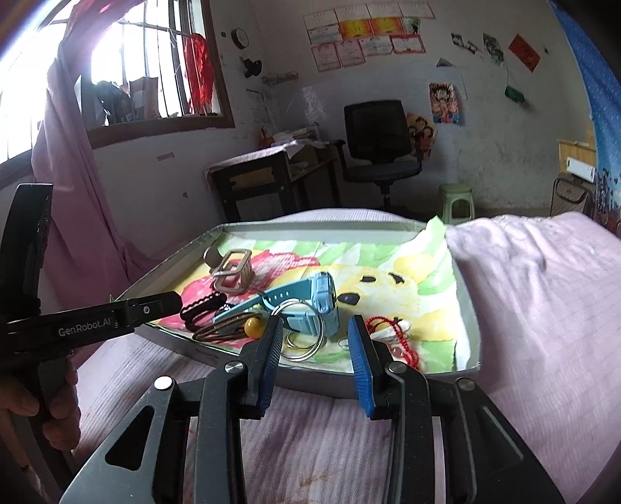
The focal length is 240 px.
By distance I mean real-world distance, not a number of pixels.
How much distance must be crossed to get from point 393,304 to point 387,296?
0.043 ft

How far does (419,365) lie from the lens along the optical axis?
141 mm

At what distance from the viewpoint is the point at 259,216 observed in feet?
4.478

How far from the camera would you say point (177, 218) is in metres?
0.828

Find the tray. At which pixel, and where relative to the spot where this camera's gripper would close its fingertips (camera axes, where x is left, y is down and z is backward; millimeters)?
(470, 310), offset (-116, 0, -17)

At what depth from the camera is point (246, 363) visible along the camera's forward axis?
0.259 feet

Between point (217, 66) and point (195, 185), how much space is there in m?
0.798

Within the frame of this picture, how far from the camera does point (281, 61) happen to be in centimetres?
154.0

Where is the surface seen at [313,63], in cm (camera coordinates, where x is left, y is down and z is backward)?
(-1.4, -168.5, -151.3)

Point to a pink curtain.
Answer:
(70, 175)

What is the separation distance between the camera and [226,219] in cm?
111.5

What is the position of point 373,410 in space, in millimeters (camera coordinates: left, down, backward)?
(-20, 49, -65)

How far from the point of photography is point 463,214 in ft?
4.683

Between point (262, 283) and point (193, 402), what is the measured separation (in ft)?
0.704

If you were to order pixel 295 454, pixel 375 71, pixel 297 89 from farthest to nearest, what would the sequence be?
pixel 297 89 > pixel 375 71 > pixel 295 454

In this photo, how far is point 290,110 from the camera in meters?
1.755

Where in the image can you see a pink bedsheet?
[543,291]

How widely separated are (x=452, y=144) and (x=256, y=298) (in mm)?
2105

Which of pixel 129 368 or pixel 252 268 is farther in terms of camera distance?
pixel 252 268

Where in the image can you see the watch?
[311,299]

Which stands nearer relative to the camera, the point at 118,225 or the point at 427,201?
the point at 118,225

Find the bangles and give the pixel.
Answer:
[303, 341]
